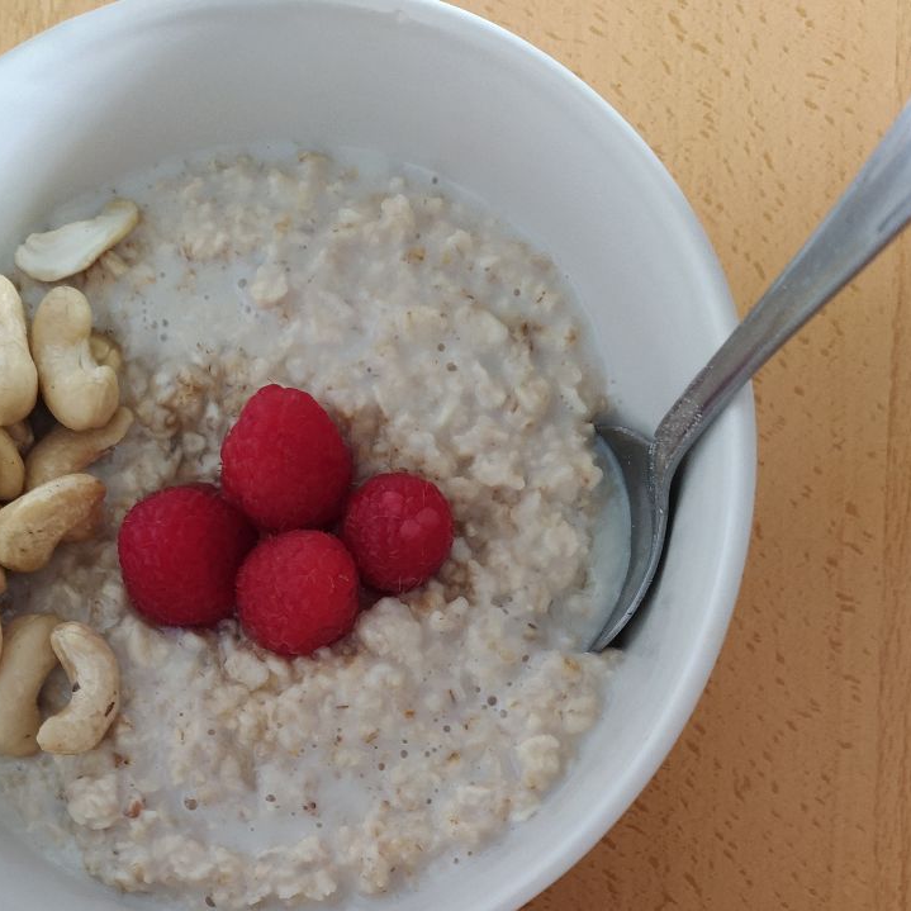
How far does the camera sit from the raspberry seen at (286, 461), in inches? 11
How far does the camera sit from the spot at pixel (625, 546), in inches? 12
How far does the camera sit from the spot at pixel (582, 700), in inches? 11
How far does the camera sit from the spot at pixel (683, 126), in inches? 12
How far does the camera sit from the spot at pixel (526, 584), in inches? 12
